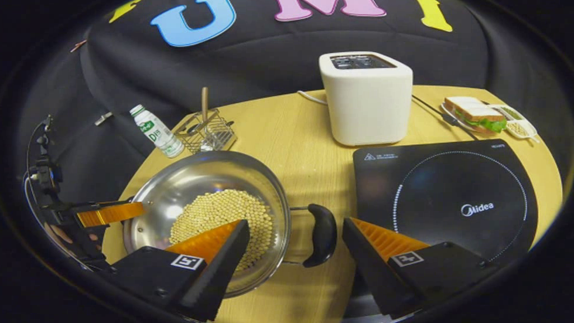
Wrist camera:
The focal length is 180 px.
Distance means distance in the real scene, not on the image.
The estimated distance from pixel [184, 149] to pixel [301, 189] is 369 millimeters.
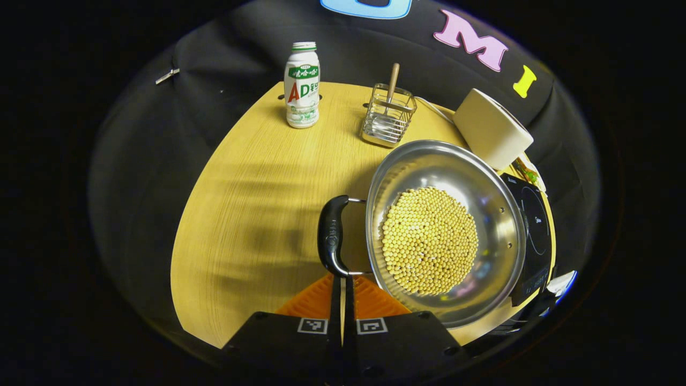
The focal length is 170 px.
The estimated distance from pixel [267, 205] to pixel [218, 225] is 80 millimeters.
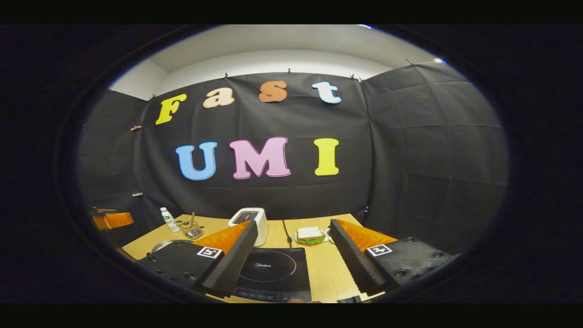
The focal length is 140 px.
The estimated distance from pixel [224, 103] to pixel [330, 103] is 791 millimeters.
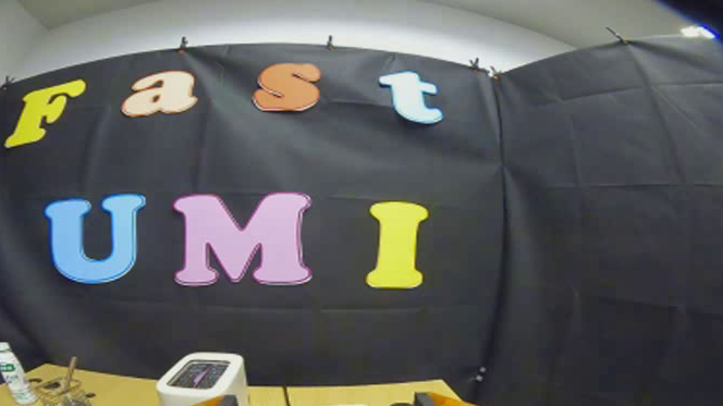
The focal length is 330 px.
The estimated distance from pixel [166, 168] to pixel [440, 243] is 866 millimeters.
